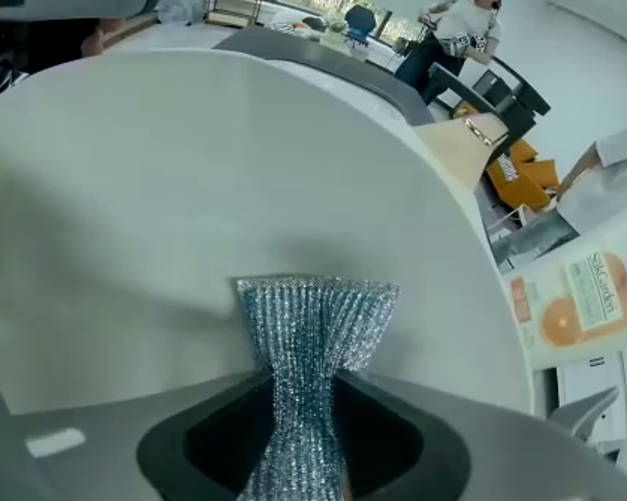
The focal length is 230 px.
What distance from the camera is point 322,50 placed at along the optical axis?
1.492 feet

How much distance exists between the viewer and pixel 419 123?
41.3 cm

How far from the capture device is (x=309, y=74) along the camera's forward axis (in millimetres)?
384

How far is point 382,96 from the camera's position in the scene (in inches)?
16.79

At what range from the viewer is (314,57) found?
1.371 ft

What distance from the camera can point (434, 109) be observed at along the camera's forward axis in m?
3.08

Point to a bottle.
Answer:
(614, 296)
